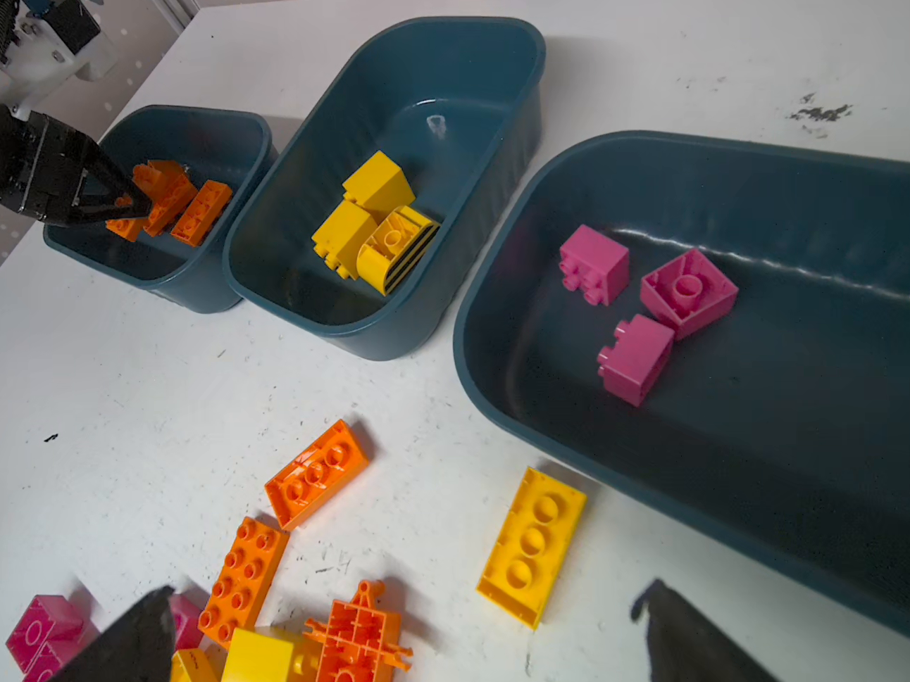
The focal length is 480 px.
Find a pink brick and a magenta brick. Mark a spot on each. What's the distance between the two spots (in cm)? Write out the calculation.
Pink brick: pixel (594, 259), depth ≈ 26.1 cm
Magenta brick: pixel (632, 362), depth ≈ 23.0 cm
Offset across the image ≈ 5.2 cm
Depth offset = 26.1 - 23.0 = 3.1 cm
Straight-line distance = √(offset across the image² + depth offset²) = √(5.2² + 3.1²) = 6.1 cm
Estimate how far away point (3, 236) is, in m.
0.65
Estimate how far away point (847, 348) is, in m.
0.23
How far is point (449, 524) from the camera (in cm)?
26.4
